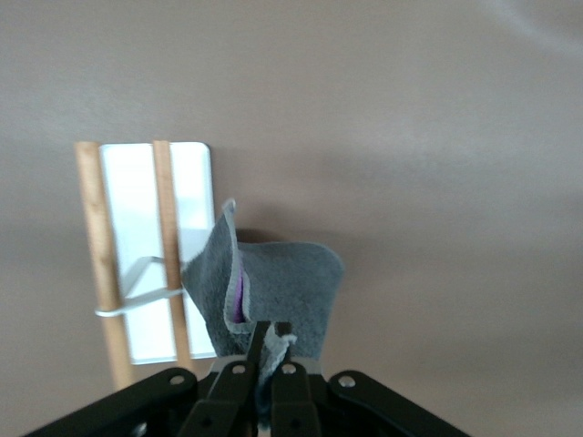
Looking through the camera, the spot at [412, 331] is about 44.6cm away.
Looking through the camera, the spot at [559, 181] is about 43.8cm away.
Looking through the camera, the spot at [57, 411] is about 39.6cm away.
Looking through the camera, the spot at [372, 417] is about 9.7cm away.
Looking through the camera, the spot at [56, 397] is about 39.2cm away.
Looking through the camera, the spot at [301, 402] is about 9.6cm away.
